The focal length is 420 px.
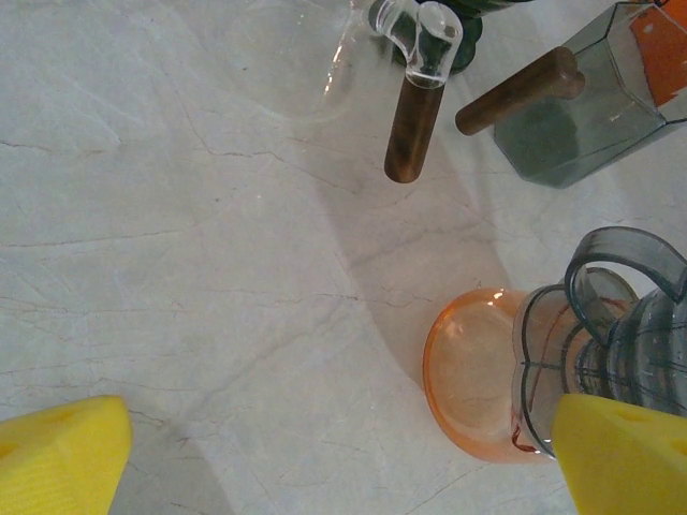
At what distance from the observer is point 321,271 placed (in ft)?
0.82

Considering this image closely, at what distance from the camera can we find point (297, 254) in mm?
248

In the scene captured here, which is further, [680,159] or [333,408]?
[680,159]

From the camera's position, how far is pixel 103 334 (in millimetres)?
207

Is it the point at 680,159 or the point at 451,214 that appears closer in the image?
the point at 451,214

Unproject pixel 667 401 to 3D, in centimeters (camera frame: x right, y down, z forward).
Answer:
(9.4, 4.1, 11.9)

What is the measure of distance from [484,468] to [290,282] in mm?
166

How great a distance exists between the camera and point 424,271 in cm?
27.4

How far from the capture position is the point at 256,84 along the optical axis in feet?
0.86

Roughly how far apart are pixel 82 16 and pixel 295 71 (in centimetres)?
12.4

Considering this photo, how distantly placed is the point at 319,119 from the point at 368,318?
13.1 centimetres

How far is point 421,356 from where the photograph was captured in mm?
260

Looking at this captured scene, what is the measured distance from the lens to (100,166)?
0.731 ft

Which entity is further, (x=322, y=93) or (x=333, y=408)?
(x=322, y=93)

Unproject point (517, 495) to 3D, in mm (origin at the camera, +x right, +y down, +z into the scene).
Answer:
(113, 148, 262)

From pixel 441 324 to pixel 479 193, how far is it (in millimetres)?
102

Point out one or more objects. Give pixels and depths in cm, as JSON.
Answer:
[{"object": "brown-handled scoop", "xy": [413, 118], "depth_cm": 21.0}, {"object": "saucer", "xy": [472, 386], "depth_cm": 26.6}]

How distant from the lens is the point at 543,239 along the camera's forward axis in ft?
1.03
